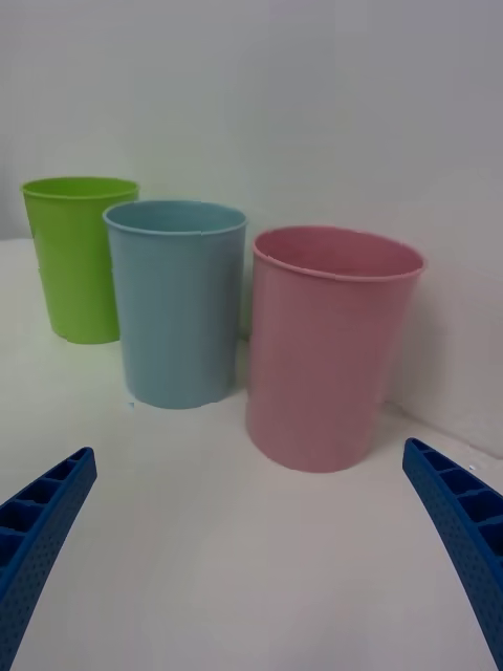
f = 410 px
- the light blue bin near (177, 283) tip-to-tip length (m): 0.259
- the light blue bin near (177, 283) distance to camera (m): 0.427
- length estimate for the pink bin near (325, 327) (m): 0.260
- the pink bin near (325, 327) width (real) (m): 0.136
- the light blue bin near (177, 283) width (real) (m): 0.139
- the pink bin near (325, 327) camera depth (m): 0.348
